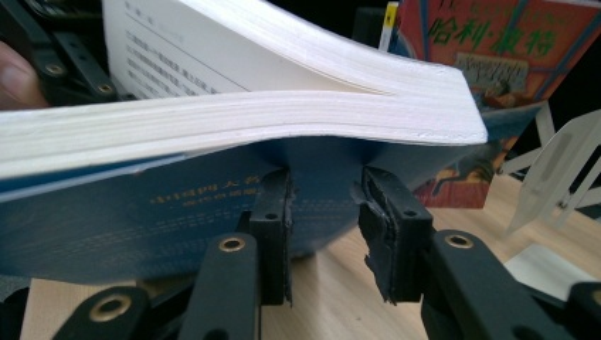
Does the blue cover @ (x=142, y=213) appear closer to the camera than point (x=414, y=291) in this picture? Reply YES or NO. NO
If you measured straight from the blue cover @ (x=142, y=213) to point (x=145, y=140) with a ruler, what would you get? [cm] around 5.5 cm
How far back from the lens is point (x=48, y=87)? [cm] around 15.1 cm
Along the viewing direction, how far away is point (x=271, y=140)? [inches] around 3.4 in
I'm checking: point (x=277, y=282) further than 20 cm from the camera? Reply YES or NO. NO
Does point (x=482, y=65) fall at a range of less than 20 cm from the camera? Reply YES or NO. NO
